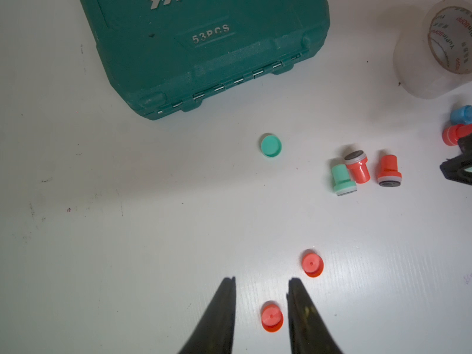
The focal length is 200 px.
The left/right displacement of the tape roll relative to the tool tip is 26.3 centimetres right.
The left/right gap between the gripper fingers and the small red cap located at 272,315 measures 1.2 centimetres right.
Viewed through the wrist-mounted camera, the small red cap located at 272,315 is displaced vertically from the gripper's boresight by 15.9 centimetres down.
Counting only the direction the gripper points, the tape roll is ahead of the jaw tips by 25.8 centimetres.
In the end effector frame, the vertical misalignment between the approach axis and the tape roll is 11.9 centimetres up.
